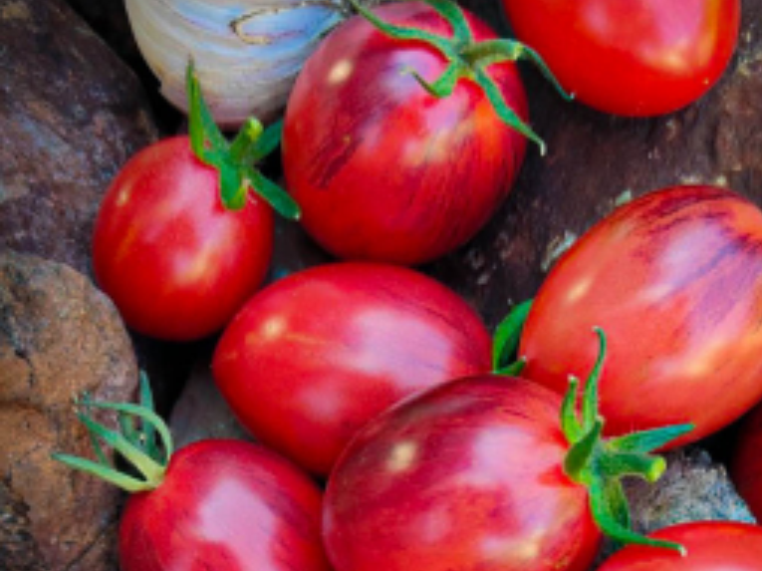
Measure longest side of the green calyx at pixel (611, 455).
Probably 2.7cm.

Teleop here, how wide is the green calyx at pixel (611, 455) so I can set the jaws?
I'd say 1.6cm.

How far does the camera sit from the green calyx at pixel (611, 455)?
Depth: 22.0cm.

